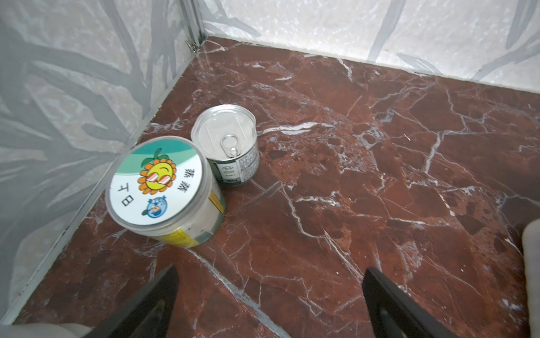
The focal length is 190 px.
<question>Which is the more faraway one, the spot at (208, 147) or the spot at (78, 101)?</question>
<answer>the spot at (78, 101)</answer>
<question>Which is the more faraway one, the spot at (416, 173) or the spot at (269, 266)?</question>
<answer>the spot at (416, 173)</answer>
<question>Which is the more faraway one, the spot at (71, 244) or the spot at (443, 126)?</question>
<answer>the spot at (443, 126)</answer>
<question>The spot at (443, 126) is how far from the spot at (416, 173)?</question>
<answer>about 10.8 cm</answer>
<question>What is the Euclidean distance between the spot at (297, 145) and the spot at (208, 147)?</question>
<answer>about 13.2 cm</answer>
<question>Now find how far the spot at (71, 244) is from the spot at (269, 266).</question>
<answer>about 22.9 cm</answer>
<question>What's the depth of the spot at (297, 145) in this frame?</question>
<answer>about 28.6 cm</answer>
